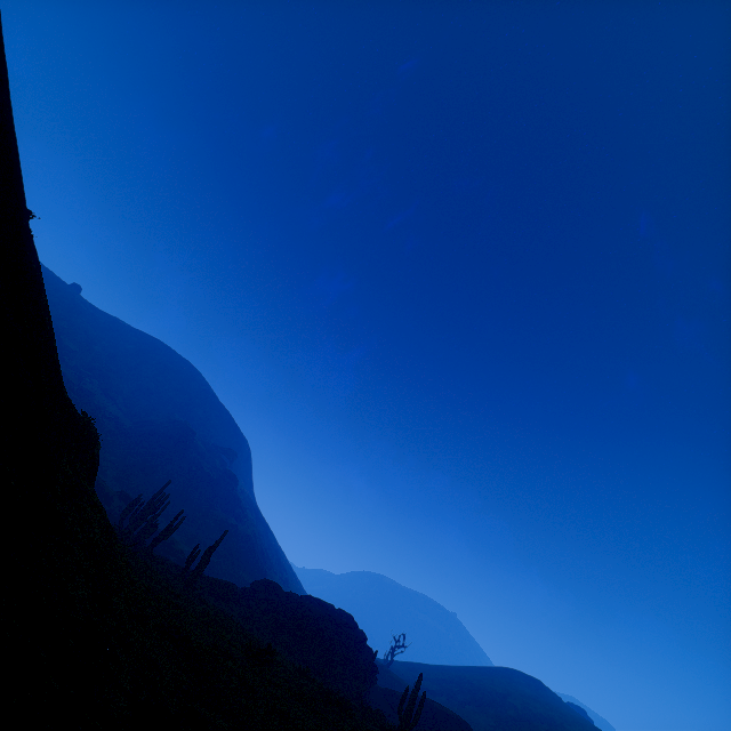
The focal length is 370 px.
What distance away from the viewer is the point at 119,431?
68.6 meters

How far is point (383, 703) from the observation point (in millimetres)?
36219

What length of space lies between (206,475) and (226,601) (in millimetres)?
49395

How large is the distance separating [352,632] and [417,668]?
60018 millimetres

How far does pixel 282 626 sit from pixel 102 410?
5932 centimetres

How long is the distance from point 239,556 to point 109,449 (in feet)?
94.9

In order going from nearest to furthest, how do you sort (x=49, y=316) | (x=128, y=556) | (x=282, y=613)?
(x=49, y=316) → (x=128, y=556) → (x=282, y=613)

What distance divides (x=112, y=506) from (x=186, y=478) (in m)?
26.6

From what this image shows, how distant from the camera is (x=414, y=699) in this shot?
19.8 metres

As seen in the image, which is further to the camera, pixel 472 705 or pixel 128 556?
pixel 472 705

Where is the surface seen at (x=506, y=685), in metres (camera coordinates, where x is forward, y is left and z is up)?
(71.81, -27.72, -62.95)

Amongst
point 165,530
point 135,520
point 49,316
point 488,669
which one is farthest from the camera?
point 488,669

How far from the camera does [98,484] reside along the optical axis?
44.1m

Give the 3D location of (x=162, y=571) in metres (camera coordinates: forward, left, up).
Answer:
(21.80, 12.09, -12.29)

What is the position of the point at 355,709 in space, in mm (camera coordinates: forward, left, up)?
(19062, 506, -17960)

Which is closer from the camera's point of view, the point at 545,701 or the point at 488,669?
the point at 545,701

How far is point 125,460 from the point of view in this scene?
6316 cm

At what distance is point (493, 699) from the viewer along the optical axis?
64.6m

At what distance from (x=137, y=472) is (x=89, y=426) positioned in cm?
6246

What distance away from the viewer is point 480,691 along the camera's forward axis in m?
66.5

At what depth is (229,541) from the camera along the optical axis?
207 feet

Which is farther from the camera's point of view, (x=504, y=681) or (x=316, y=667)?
(x=504, y=681)

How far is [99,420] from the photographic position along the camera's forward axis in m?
65.6
